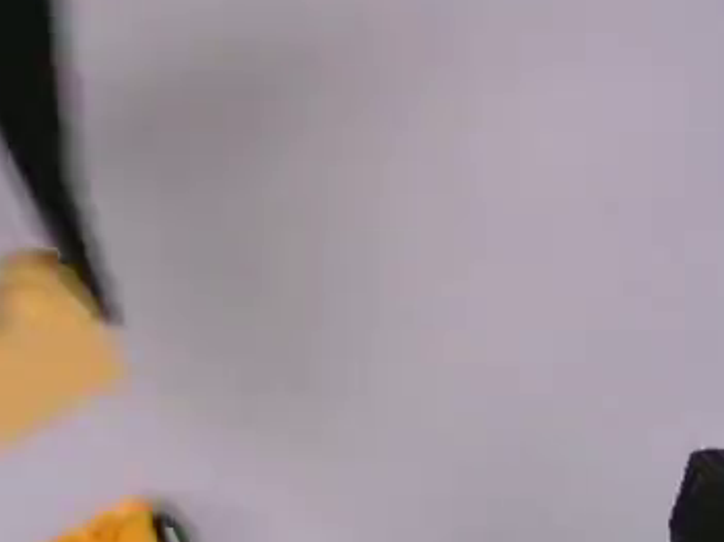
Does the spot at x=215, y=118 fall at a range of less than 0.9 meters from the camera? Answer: Yes
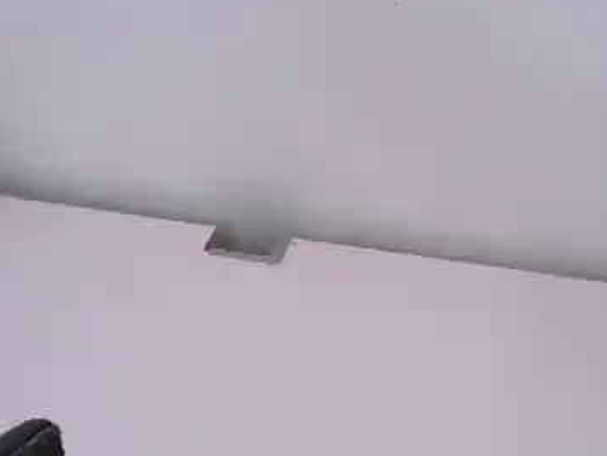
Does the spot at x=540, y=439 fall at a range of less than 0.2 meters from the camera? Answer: No
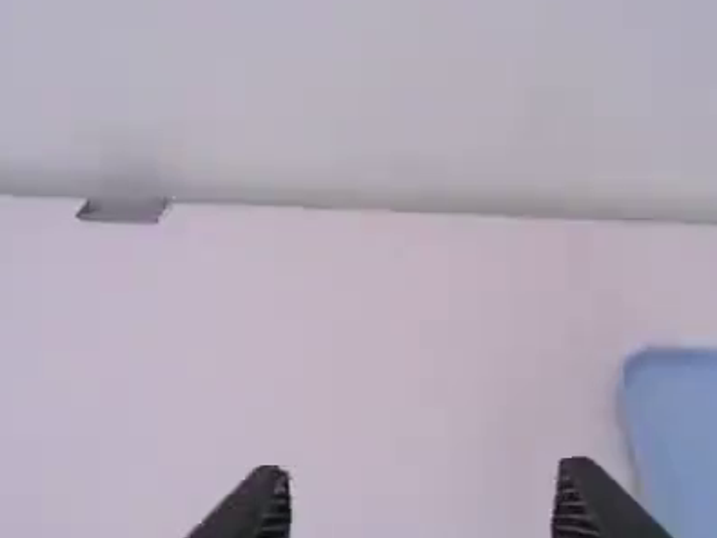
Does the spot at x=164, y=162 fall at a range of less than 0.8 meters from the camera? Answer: Yes
